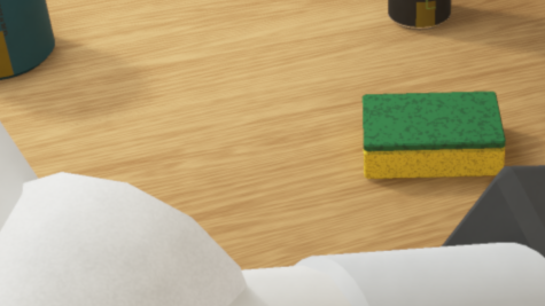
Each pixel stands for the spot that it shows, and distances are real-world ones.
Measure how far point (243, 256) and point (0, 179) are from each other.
42.0 centimeters.

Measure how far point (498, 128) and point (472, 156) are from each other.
2.6 centimeters.

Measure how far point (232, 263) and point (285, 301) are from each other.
1.6 centimeters.

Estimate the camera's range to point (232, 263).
25.2 centimeters.

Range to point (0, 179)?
25.7 centimeters.

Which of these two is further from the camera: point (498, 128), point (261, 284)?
Point (498, 128).

